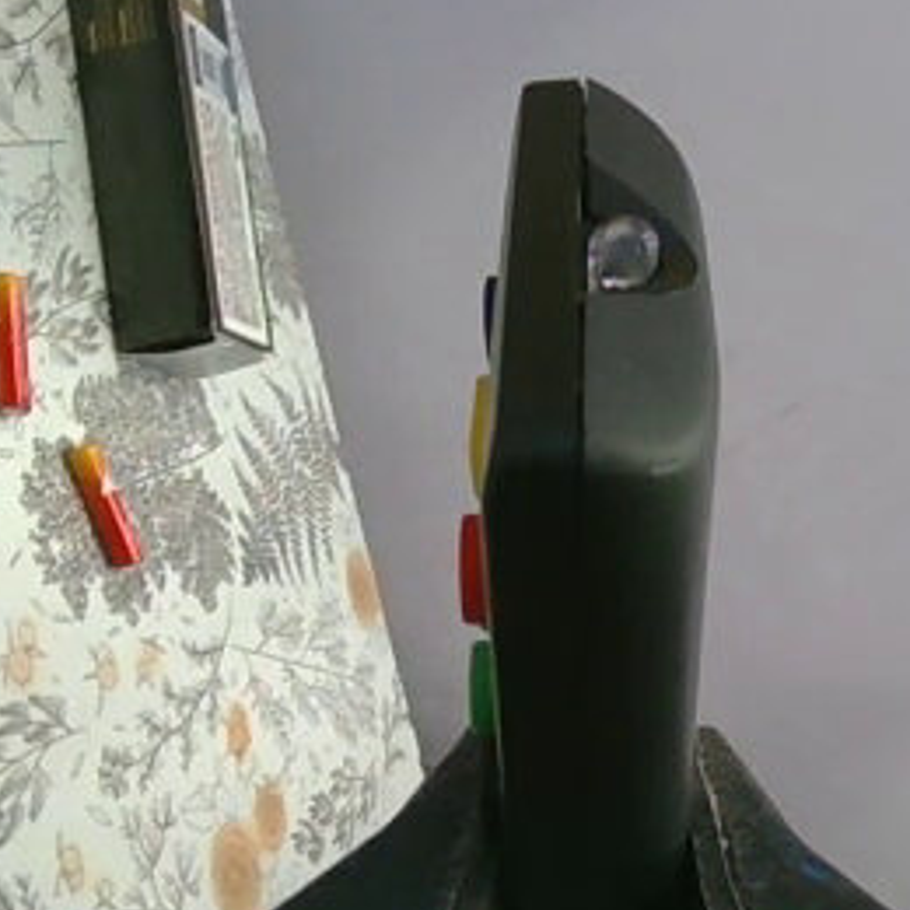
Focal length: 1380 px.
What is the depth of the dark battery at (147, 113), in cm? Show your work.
True span: about 6.0 cm
Edge pixels: (84, 122), (239, 100)
Span in pixels = sqrt((239 - 84)^2 + (122 - 100)^2) = 157 px
Distance from the camera = focal length * true span / span in pixels = 1380 * 6.0 / 157 = 52.7 cm
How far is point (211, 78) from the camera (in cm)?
51.1
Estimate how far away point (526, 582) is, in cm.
7.8
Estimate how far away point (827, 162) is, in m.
0.689
